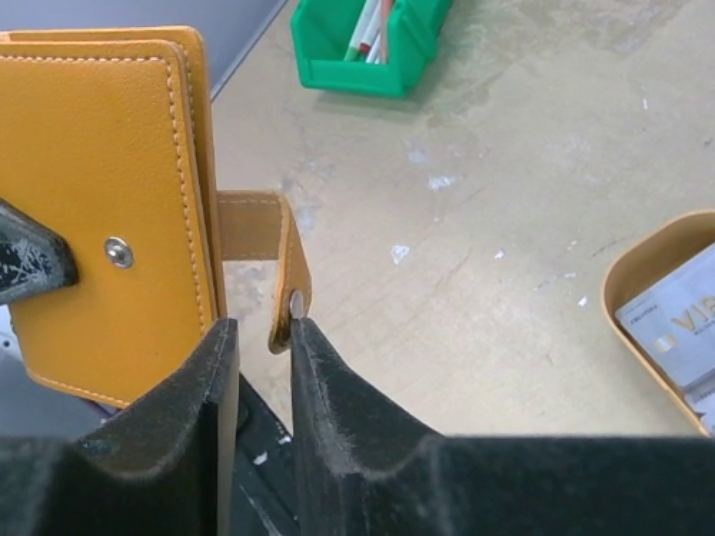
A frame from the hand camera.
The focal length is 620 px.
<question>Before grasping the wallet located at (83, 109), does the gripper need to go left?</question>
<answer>Yes.</answer>
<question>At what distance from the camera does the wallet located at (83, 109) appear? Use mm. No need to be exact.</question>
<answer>~143 millimeters.</answer>
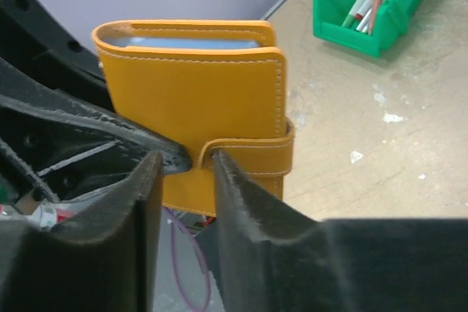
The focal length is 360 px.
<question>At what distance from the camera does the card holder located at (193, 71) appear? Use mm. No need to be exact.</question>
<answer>~130 millimeters.</answer>
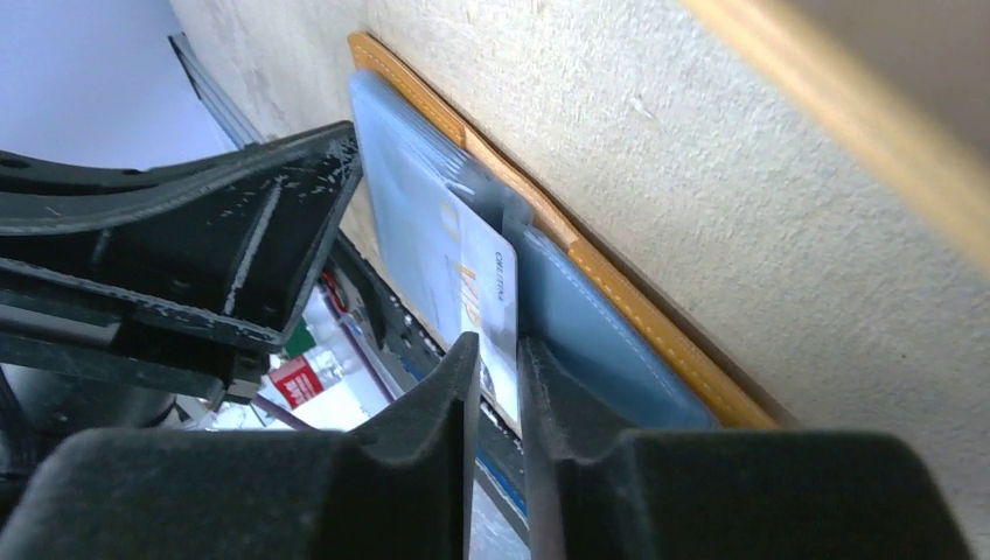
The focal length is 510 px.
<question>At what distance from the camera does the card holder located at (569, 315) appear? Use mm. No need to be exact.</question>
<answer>~120 millimeters.</answer>
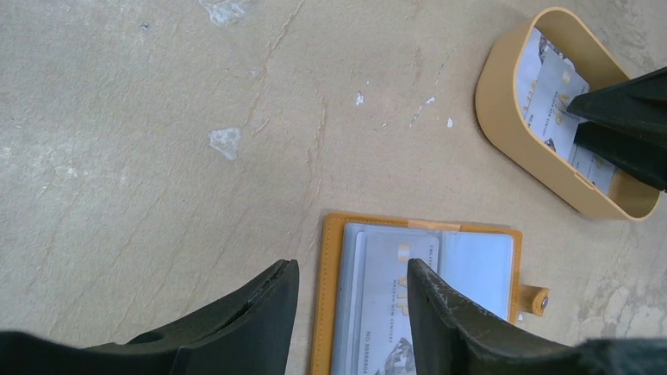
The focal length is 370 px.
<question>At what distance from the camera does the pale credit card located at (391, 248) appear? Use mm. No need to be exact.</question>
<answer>~225 millimeters.</answer>
